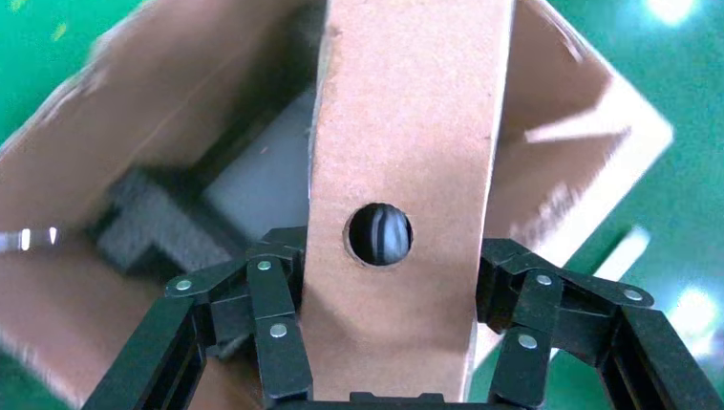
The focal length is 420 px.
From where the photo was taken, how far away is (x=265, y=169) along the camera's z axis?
1.596ft

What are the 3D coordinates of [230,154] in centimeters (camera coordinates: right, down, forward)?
(-15.3, -5.9, 48.1)

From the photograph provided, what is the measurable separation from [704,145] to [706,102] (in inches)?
2.12

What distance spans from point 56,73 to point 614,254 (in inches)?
27.41

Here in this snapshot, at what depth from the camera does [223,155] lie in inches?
18.86

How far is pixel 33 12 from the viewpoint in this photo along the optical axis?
449 mm

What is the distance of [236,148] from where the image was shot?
482 mm

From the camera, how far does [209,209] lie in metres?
0.479

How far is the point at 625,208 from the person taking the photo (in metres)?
0.525

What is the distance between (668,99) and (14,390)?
0.851 metres

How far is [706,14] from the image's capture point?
0.525 metres

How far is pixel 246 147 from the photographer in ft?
1.587

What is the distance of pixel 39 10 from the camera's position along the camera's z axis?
0.450m

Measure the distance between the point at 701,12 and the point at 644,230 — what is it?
279 mm

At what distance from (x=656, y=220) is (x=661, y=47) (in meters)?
0.216

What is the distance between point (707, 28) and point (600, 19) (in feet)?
0.459

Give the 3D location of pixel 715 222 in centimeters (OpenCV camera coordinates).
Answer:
(45.0, 2.2, 53.7)

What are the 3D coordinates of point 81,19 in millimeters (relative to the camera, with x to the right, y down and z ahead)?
(-315, -208, 454)
